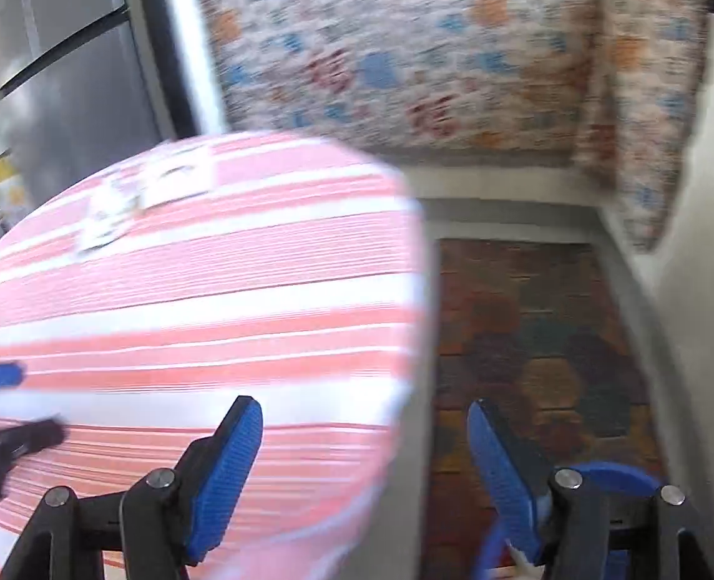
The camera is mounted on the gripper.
the depth at pixel (578,424)?
1. 854 millimeters
2. 591 millimeters
-> 2
What's the distance from my viewpoint to pixel (366,111)?
1. 1643 millimeters
2. 851 millimeters
-> 2
Which of these is closer to the viewer: pixel (321,268) or pixel (434,130)?
1. pixel (434,130)
2. pixel (321,268)
-> 2
Is it more than 100 millimeters from the camera to pixel (214,307)?
1. Yes
2. No
-> 1
What's the depth of pixel (384,174) in this frame?
1. 362 millimeters
2. 221 millimeters
3. 592 millimeters
-> 1
